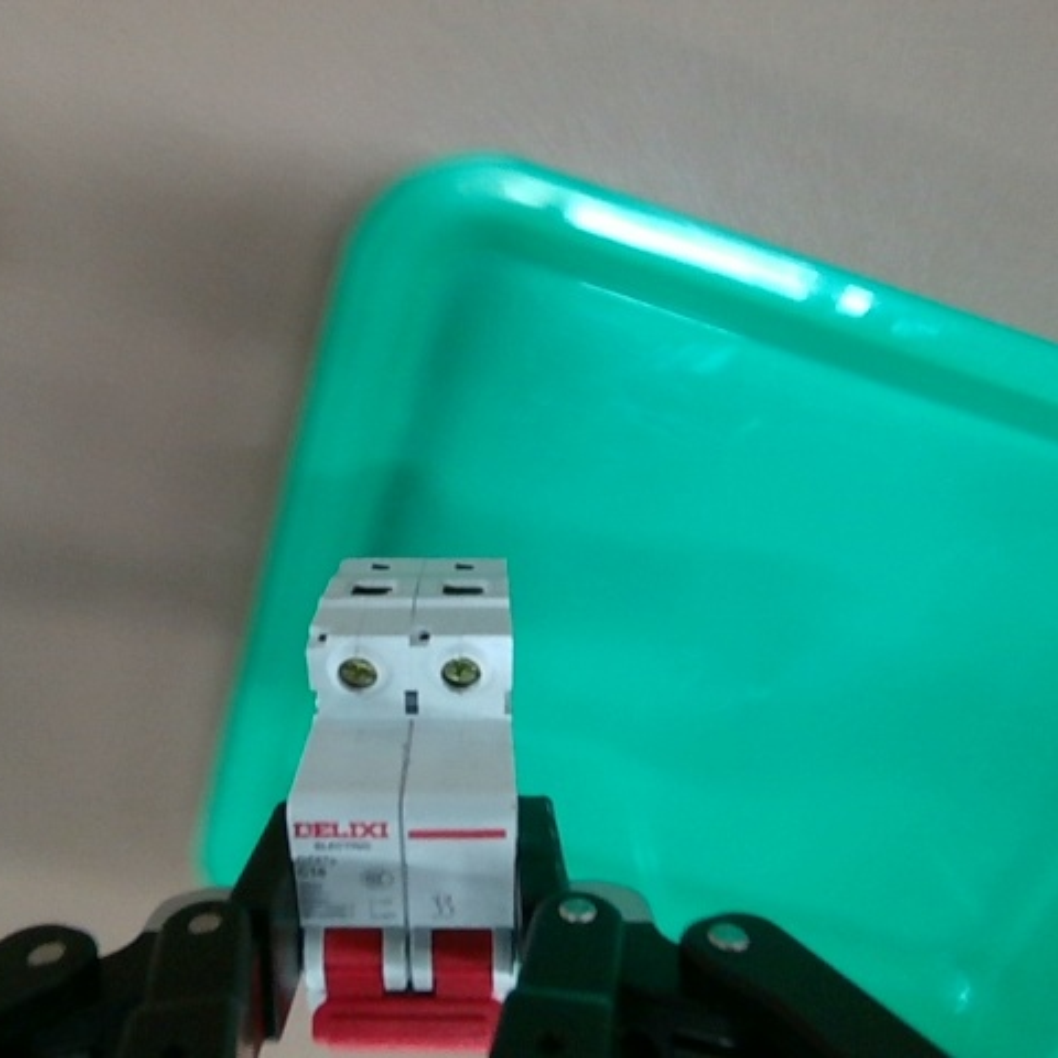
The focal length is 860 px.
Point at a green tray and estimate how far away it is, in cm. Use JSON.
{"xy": [827, 527], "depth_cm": 27.3}
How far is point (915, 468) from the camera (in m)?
0.266
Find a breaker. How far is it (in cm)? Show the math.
Location: (402, 805)
Edges: (289, 802), (516, 802)
Span in the image = 516 - 289 = 227 px
Physical span ≈ 3.6 cm
Depth = focal length * physical span / span in the image = 860 * 3.6 / 227 = 13.6 cm
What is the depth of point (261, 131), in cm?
23.7
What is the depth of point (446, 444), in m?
0.266
